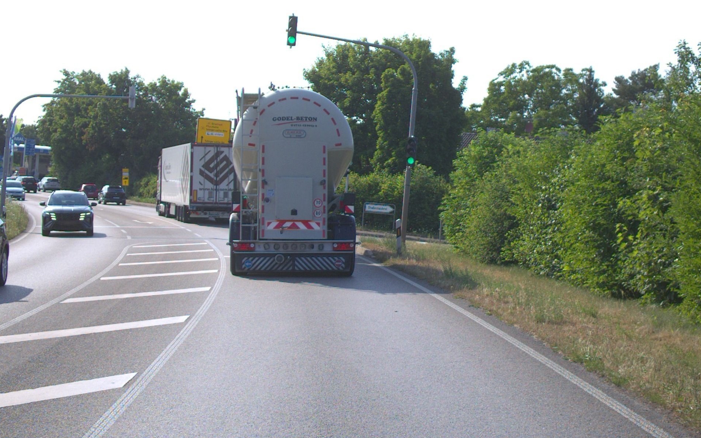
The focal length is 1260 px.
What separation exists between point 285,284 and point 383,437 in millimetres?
14422

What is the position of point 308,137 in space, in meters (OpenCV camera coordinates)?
(-0.83, -1.60, 24.88)

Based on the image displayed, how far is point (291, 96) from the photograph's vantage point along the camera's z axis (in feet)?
82.0

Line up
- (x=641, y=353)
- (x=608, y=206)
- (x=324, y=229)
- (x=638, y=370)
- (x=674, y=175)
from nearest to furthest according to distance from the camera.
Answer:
(x=638, y=370)
(x=641, y=353)
(x=674, y=175)
(x=608, y=206)
(x=324, y=229)

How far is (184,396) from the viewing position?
9906 millimetres

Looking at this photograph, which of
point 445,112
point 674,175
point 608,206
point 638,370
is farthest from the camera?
point 445,112

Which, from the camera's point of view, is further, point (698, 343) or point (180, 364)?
point (698, 343)

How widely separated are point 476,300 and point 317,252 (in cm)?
570

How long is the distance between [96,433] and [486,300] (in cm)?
1152

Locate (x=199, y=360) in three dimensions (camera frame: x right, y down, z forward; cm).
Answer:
(-144, 134, 1201)

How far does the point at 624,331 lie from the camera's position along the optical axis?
48.0 ft

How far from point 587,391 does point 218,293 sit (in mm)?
10920

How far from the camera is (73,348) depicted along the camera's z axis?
12.9 metres

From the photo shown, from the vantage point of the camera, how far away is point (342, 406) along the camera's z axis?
9.43 metres

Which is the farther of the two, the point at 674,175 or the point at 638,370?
the point at 674,175

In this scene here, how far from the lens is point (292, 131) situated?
81.7ft

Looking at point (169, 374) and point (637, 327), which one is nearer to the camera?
point (169, 374)

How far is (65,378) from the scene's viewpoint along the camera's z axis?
10.7 m

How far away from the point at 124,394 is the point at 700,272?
322 inches

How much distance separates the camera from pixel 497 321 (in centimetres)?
1637

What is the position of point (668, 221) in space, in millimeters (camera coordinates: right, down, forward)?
(4407, 32, 17472)

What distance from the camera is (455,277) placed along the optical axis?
24.6 meters

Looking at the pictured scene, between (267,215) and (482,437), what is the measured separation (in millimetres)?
17767
